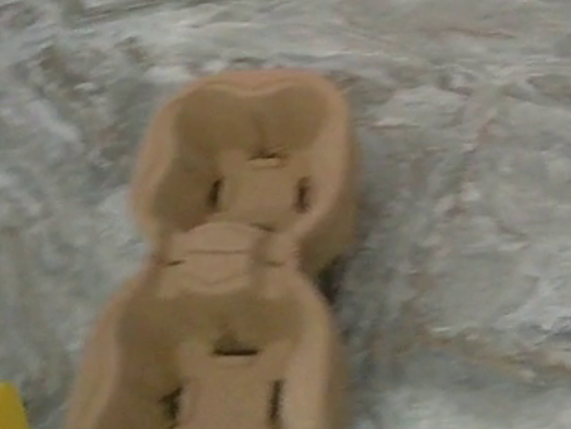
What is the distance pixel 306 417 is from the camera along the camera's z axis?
283 millimetres

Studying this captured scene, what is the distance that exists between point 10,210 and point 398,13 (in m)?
0.283

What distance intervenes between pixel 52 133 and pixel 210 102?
0.557ft

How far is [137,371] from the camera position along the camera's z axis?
0.328m

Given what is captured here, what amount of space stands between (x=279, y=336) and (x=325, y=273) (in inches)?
2.68

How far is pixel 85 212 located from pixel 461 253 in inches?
9.12

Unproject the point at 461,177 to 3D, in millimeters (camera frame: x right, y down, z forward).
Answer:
(100, -21, 401)

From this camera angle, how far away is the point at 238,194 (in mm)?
389

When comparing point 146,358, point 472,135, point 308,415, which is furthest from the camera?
point 472,135

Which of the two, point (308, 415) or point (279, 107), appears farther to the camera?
point (279, 107)

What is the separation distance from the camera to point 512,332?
1.153 feet

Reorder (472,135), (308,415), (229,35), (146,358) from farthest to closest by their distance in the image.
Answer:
1. (229,35)
2. (472,135)
3. (146,358)
4. (308,415)

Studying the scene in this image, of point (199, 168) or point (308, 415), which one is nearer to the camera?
point (308, 415)

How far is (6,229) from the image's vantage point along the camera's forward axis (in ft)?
1.550

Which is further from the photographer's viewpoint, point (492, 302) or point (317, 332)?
point (492, 302)

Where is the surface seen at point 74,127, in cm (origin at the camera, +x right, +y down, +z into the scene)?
(-14.1, -6.0, 50.3)

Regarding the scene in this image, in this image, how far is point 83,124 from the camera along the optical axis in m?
0.501

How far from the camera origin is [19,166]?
497mm

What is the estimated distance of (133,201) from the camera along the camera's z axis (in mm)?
356

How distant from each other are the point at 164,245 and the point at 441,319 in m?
0.141

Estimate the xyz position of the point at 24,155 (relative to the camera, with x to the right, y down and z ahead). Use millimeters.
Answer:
(-172, -41, 501)

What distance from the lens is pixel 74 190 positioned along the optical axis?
0.474 meters

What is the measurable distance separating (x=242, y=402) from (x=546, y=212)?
0.605 feet
